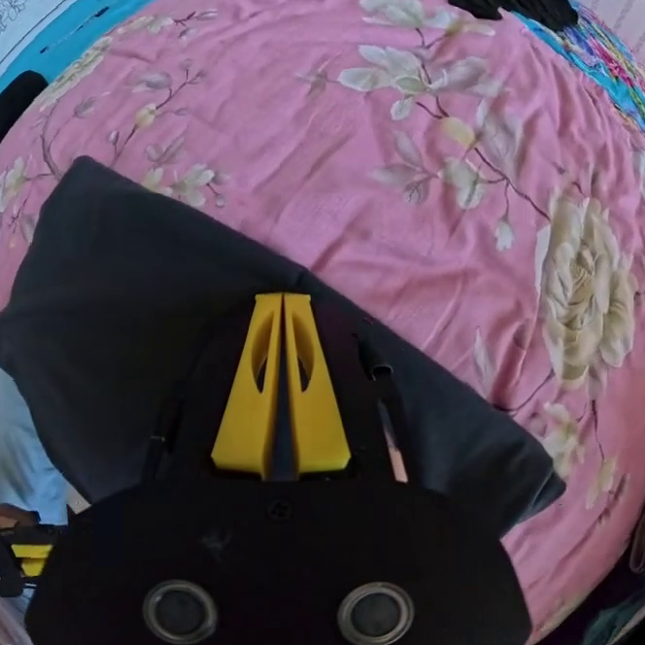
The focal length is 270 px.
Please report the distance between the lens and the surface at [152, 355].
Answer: 14.8 cm
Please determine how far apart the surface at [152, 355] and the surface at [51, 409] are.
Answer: 12.3 cm
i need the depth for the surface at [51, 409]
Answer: 14.5 cm
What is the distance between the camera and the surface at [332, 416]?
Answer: 7.3 cm
